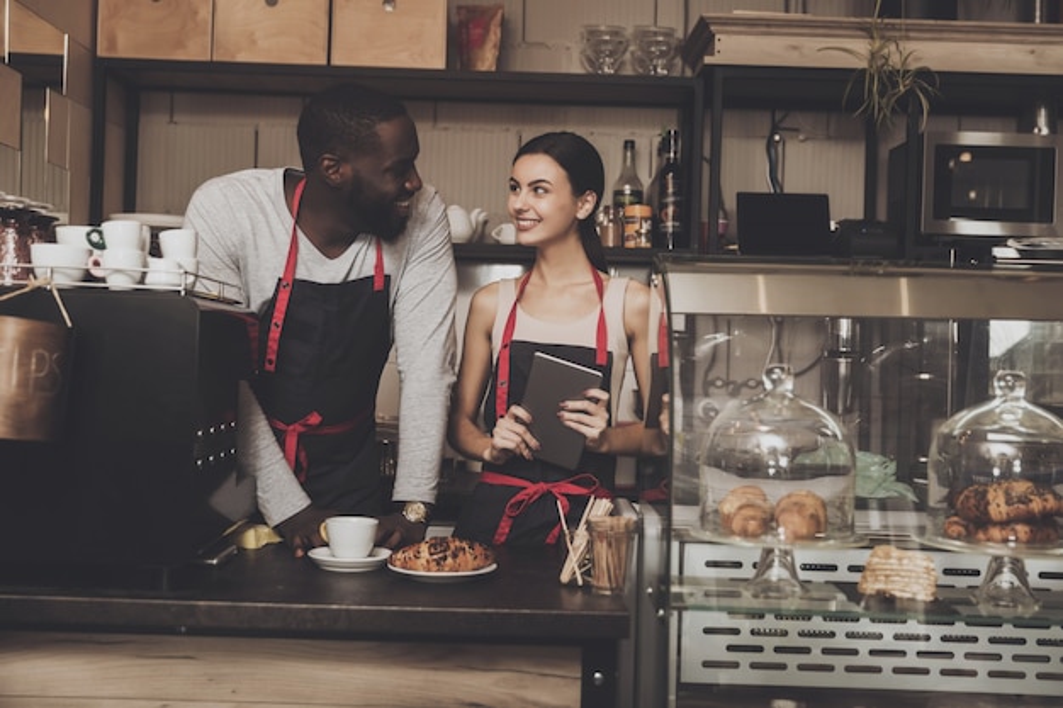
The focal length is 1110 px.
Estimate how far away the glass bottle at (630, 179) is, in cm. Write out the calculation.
Endpoints: (625, 139), (625, 207)
Real size ≈ 21.5 cm
Size in the image = 207 − 139 = 68 px
Depth = focal length × real size ÷ size in the image = 1110 × 21.5 ÷ 68 = 351.0 cm
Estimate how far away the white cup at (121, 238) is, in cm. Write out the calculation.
Endpoints: (101, 232), (150, 236)
Real size ≈ 6.5 cm
Size in the image = √((150 − 101)² + (236 − 232)²) = 49 px
Depth = focal length × real size ÷ size in the image = 1110 × 6.5 ÷ 49 = 147.2 cm
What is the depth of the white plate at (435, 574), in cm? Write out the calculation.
Endpoints: (386, 568), (498, 567)
Real size ≈ 14.4 cm
Size in the image = √((498 − 386)² + (568 − 567)²) = 112 px
Depth = focal length × real size ÷ size in the image = 1110 × 14.4 ÷ 112 = 142.7 cm
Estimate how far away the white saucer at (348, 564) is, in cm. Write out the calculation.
Endpoints: (307, 555), (389, 556)
Real size ≈ 11.2 cm
Size in the image = √((389 − 307)² + (556 − 555)²) = 82 px
Depth = focal length × real size ÷ size in the image = 1110 × 11.2 ÷ 82 = 151.6 cm
